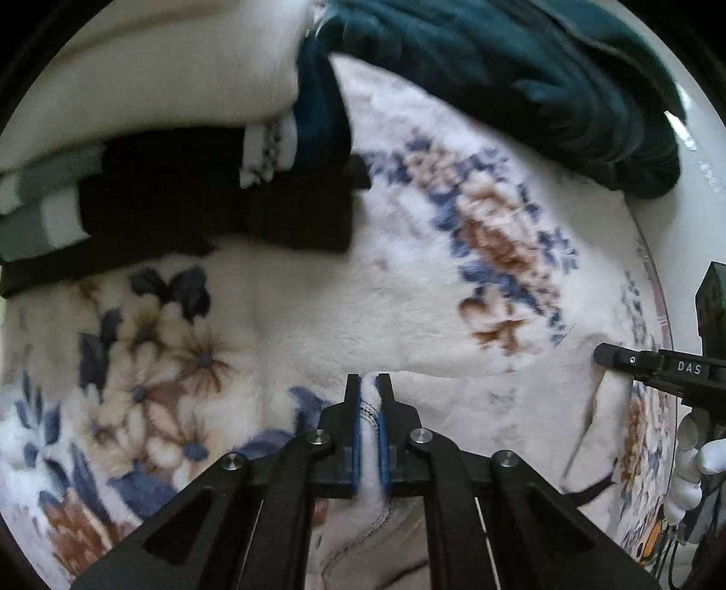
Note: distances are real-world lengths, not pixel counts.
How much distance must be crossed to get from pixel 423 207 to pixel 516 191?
0.12m

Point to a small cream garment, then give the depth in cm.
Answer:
(477,409), 15.0 cm

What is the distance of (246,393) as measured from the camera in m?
0.12

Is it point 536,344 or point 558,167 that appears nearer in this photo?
point 536,344

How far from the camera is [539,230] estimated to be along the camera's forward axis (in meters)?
0.21

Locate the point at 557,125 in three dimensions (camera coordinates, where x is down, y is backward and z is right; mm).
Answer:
(-184, -185, 196)

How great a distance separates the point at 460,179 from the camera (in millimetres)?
200

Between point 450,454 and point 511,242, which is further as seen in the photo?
point 511,242

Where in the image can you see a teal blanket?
(522,77)

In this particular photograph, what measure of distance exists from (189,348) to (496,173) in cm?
27.6

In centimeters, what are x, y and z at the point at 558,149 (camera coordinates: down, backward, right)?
(-18.6, -23.0, 23.1)

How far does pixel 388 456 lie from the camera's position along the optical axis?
7.5 centimetres

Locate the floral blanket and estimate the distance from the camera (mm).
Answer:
(409,295), 159 mm

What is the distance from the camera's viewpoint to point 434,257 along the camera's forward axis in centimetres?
17.2

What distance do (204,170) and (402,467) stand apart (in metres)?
0.14

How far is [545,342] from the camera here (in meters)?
0.18

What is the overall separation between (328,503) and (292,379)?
0.06 meters

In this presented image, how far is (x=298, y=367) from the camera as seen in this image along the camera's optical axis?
13.1 centimetres

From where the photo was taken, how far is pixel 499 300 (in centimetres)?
17.8

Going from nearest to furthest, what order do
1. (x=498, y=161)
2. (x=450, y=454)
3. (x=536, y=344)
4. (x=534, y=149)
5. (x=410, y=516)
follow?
(x=450, y=454) → (x=410, y=516) → (x=536, y=344) → (x=498, y=161) → (x=534, y=149)
